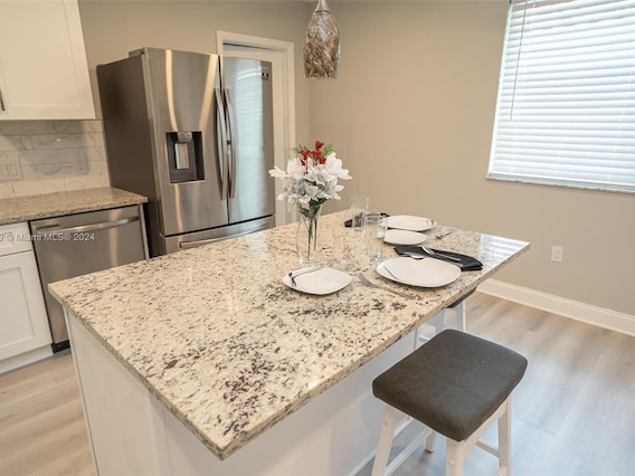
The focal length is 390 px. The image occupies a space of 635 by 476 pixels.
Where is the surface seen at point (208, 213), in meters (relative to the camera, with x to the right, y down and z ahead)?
(-0.78, -0.17, 2.76)

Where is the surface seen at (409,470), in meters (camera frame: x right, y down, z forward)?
(0.39, 1.00, 1.68)

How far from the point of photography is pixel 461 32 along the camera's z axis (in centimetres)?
306

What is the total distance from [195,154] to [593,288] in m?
2.98

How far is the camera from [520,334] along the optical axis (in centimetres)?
271

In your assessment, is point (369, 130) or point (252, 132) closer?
point (252, 132)

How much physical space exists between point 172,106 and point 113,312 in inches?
66.9

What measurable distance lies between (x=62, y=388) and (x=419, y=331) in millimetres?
2091

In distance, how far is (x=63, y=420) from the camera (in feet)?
6.35

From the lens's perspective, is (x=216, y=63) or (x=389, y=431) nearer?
(x=389, y=431)

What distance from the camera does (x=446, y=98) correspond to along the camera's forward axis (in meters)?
3.24

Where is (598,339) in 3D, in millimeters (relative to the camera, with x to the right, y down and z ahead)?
(1896, 683, 2672)

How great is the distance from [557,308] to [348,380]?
2.35 meters

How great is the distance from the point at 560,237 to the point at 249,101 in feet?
8.19

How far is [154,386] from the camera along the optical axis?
0.80 m

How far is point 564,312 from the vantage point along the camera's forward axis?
2992 mm

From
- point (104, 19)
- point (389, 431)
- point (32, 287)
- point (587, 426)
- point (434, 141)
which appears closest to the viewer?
point (389, 431)

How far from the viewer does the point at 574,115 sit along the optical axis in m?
2.75

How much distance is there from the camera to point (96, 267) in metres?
2.46

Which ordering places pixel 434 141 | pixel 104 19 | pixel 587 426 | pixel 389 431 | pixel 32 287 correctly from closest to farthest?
pixel 389 431, pixel 587 426, pixel 32 287, pixel 104 19, pixel 434 141

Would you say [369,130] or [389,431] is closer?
[389,431]

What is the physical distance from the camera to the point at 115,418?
3.74 ft

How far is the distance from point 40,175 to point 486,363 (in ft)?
9.63
